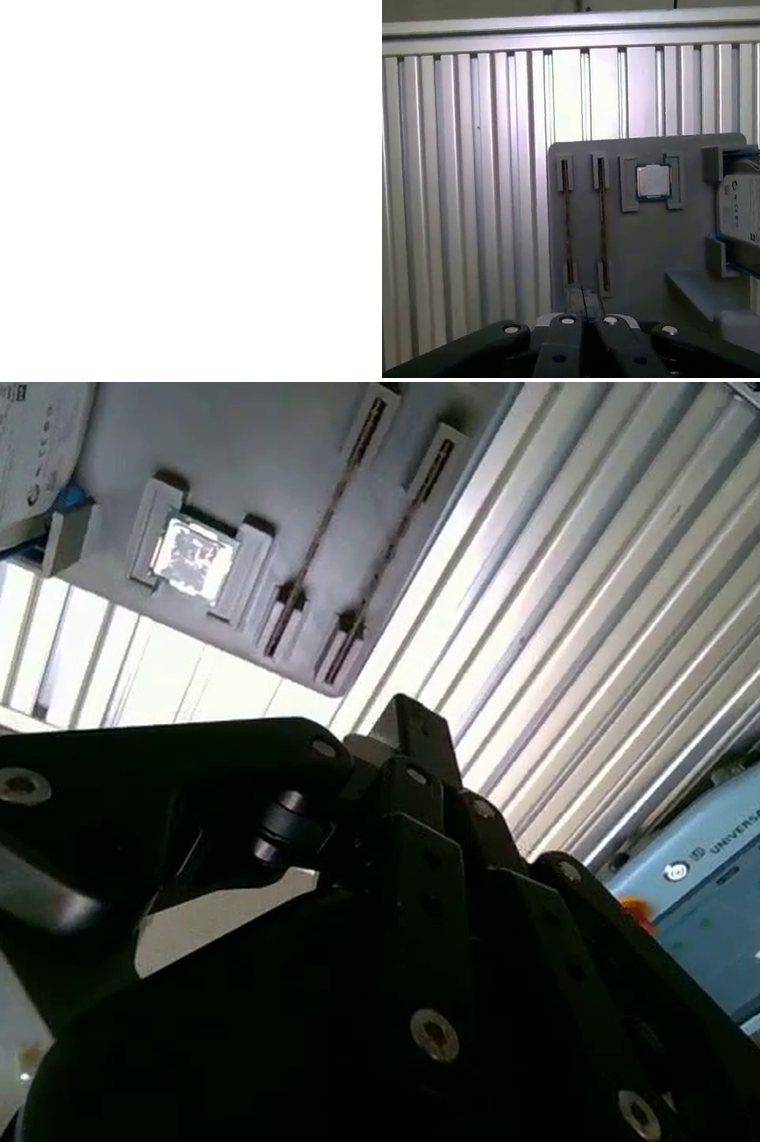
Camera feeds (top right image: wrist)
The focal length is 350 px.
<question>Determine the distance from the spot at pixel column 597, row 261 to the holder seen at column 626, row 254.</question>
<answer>1.2 in</answer>
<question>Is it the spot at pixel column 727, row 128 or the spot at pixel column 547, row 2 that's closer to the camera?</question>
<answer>the spot at pixel column 727, row 128</answer>
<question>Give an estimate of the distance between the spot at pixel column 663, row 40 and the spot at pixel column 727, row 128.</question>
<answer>4.5 in</answer>
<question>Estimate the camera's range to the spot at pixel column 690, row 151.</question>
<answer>14.3 in</answer>
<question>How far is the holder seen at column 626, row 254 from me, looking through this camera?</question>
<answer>14.5 in</answer>
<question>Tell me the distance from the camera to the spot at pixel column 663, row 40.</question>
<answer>14.4 in</answer>
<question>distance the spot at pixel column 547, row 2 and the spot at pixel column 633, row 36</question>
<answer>6.1 in</answer>
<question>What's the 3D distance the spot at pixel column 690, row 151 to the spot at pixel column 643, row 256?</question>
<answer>4.7 in</answer>
